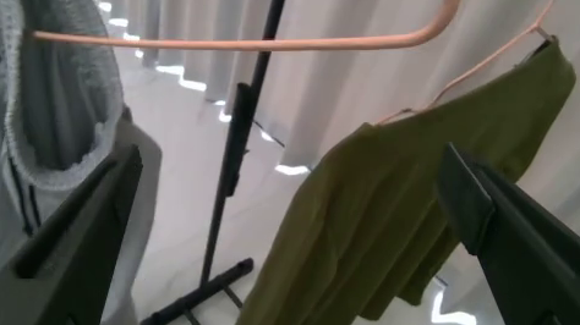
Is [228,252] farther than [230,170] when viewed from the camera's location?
Yes

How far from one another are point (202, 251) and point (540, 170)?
1.018m

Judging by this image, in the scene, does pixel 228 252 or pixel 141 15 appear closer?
pixel 228 252

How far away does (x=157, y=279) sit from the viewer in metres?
1.193

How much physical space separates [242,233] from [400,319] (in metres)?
0.597

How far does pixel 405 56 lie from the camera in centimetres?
125.7

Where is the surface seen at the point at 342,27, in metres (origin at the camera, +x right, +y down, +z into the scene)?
(0.170, -0.451, 1.339)

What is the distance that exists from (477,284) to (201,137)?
46.15 inches

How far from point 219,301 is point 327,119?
0.797 metres

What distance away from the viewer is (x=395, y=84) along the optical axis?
1.322 meters

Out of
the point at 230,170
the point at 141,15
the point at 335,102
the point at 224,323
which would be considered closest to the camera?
the point at 230,170

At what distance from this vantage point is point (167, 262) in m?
1.246

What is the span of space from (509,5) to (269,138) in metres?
1.060

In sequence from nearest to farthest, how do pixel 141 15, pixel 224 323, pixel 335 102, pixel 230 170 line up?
pixel 230 170 < pixel 224 323 < pixel 335 102 < pixel 141 15

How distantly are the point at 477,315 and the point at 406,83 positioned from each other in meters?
0.783

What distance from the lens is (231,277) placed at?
1252mm

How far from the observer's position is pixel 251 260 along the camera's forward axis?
1317 millimetres

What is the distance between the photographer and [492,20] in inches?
41.47

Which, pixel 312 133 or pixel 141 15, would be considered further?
pixel 141 15

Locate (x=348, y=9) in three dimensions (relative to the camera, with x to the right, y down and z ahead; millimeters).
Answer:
(185, -496, 1299)

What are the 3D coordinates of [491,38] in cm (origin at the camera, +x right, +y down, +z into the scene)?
(52.0, -32.3, 106.9)

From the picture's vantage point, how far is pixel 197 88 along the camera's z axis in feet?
6.382

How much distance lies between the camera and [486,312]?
50.75 inches
